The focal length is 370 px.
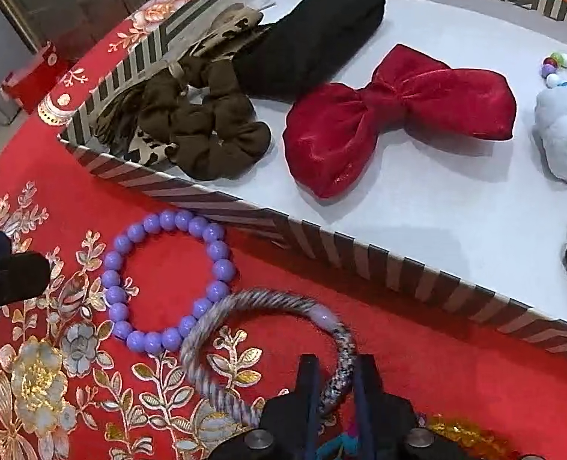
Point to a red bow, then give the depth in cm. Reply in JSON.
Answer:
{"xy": [394, 114], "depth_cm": 15.3}

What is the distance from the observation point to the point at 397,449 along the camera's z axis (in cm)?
7.1

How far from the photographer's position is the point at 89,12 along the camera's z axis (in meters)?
1.261

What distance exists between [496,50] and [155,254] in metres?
0.230

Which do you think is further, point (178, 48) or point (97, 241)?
point (178, 48)

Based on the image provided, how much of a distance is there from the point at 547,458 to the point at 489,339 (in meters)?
0.055

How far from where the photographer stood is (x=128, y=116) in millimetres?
185

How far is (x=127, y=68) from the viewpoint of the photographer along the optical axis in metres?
0.201

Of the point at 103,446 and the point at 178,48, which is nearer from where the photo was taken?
the point at 103,446

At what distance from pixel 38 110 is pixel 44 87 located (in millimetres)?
2214

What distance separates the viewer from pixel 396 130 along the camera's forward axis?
0.168 meters

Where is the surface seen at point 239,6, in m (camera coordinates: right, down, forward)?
(-0.030, -0.138, 0.198)

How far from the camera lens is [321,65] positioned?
0.578 feet

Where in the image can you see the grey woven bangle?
[265,357]

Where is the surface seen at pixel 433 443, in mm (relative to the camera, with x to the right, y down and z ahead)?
(33, 48, 68)

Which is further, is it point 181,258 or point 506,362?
point 181,258

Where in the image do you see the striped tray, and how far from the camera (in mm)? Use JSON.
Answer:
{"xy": [445, 282], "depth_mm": 99}

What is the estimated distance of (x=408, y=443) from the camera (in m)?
0.069

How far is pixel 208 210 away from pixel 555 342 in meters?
0.139

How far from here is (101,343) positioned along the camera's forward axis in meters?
0.155
